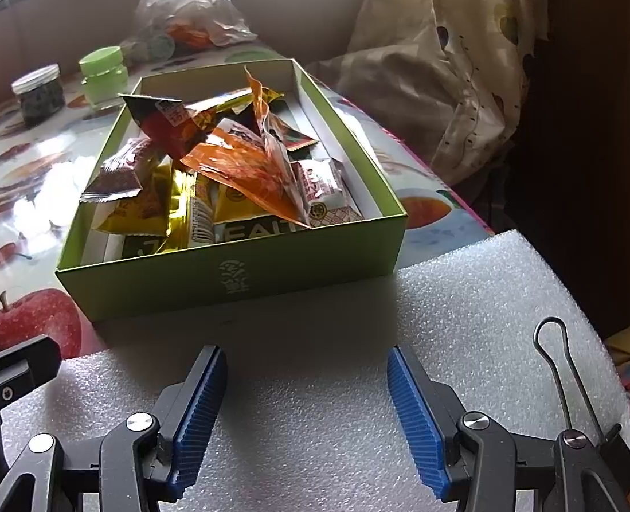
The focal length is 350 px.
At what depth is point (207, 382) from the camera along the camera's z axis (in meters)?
0.096

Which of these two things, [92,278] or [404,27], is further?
[404,27]

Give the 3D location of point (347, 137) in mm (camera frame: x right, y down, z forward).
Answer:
(19, -68, 194)

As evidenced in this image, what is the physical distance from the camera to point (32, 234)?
0.179 m

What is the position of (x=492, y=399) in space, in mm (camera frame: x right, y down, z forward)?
(68, 54, 115)

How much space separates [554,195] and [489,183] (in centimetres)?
21.5

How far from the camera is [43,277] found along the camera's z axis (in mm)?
155

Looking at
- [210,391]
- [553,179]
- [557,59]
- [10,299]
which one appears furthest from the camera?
[553,179]

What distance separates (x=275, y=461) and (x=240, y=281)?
0.235ft

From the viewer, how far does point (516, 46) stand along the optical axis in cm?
45.1

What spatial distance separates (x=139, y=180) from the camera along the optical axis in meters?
0.155

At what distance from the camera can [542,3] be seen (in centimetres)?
44.8

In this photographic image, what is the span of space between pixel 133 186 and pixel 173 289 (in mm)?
57

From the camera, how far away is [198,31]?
1.516 ft

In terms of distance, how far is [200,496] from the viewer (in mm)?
89

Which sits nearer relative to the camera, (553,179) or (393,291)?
(393,291)

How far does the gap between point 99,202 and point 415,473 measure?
17.5 centimetres

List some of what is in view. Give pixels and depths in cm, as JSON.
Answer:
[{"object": "white foam sheet", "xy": [334, 444], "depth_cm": 10.5}, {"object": "light green cardboard box", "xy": [231, 272], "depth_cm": 13.6}]
